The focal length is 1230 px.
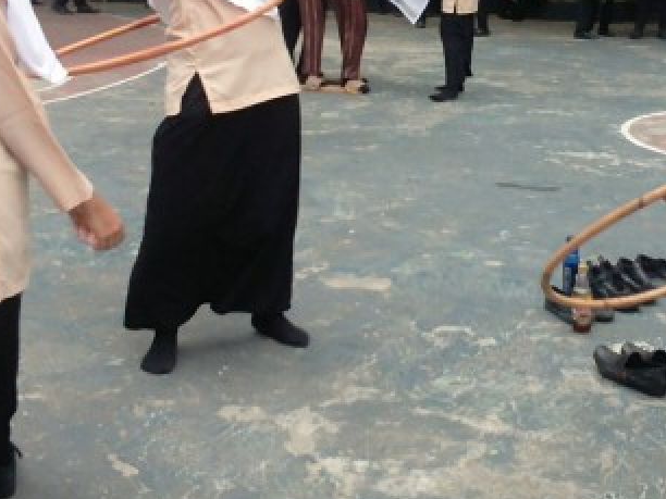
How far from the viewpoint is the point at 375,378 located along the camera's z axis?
14.7ft

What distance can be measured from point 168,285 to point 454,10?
19.2 feet

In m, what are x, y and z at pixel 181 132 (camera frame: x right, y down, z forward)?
(-0.55, -0.42, 4.48)

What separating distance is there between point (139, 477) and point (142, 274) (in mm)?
989

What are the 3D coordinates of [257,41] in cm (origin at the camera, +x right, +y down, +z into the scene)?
(-28, -76, 453)

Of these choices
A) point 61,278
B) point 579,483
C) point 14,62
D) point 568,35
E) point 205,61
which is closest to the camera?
point 14,62

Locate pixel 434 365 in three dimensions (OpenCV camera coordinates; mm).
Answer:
(378, 431, 4590)

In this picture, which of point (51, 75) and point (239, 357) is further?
point (239, 357)

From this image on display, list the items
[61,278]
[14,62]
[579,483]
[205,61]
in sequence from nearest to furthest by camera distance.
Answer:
[14,62]
[579,483]
[205,61]
[61,278]

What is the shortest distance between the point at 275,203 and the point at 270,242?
0.16 metres

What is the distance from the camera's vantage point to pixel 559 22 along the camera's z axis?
16280 millimetres

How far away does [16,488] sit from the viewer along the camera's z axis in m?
3.74

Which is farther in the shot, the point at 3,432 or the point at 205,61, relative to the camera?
the point at 205,61

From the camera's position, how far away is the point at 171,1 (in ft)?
14.8

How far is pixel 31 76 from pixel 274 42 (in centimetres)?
145

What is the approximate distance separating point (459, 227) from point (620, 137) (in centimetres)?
268

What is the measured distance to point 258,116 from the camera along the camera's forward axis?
14.9 feet

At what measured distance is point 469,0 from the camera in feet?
32.5

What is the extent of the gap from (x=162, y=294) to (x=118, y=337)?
430mm

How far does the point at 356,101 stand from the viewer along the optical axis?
9.89 metres

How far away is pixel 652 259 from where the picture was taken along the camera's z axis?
18.1ft

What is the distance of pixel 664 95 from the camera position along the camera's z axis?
1043 centimetres

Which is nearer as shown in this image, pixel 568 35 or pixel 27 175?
pixel 27 175
